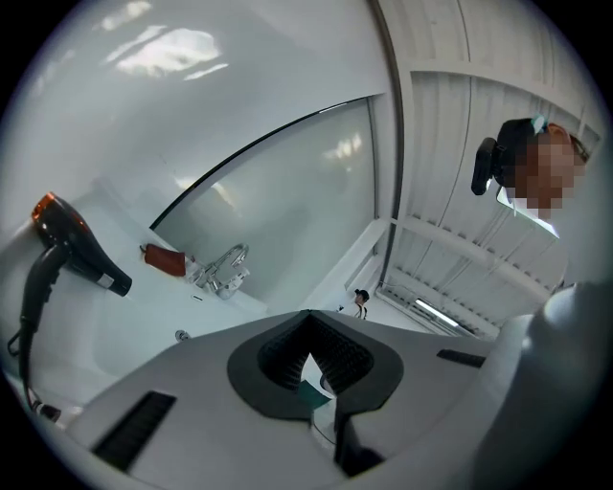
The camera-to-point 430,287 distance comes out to three hundred centimetres.
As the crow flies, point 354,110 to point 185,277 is one hundred sixty-nine centimetres.
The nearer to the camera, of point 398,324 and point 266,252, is point 266,252.
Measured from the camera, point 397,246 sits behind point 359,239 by fifty-seven centimetres.
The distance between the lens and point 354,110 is one hundred one centimetres.
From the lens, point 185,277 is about forty-four centimetres away.
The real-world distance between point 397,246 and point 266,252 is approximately two hundred eighty-two centimetres.
